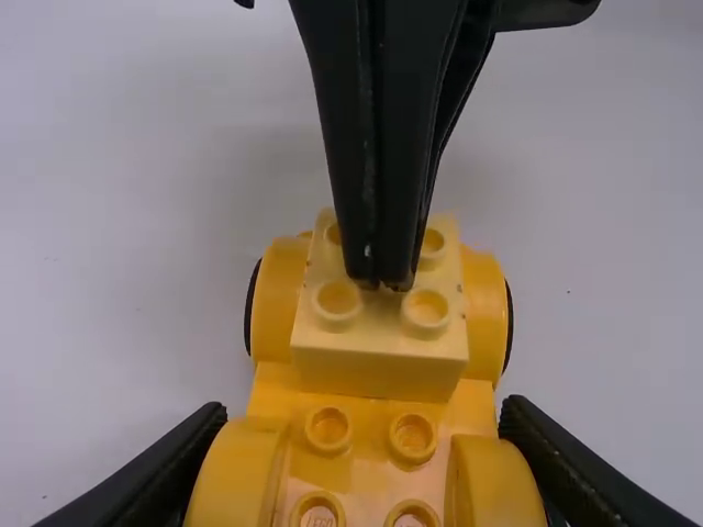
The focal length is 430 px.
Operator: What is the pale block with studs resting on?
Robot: It is on top of a yellow-orange toy base with rounded, wheel-like parts at its sides.
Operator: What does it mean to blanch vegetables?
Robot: Boil them briefly, then cool them in ice water.
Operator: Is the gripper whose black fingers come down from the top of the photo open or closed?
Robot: Its fingers are together, so it looks closed.
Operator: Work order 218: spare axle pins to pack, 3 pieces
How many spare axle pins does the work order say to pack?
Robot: 3 pieces
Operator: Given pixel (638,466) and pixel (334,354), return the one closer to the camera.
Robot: Pixel (334,354)
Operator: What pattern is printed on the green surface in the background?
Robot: The surface isn't green; it's plain whitish grey.
